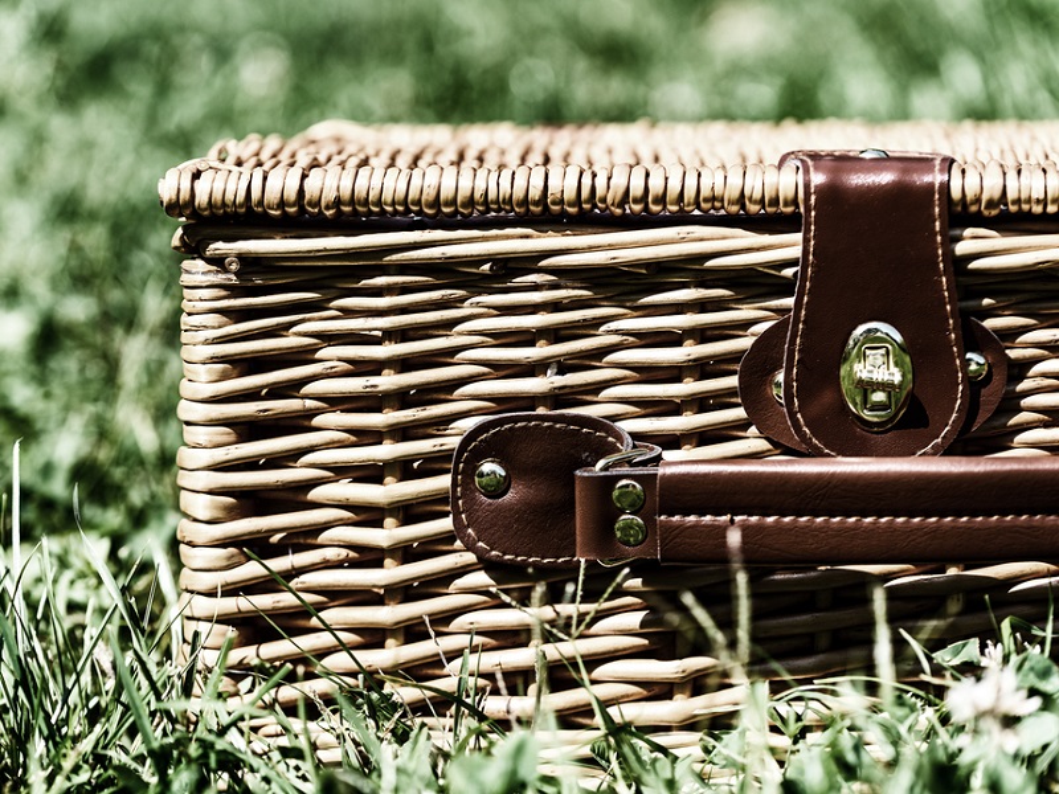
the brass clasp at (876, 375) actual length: 3.3 cm.
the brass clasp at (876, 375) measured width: 2.2 cm.
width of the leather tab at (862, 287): 5.0 cm.
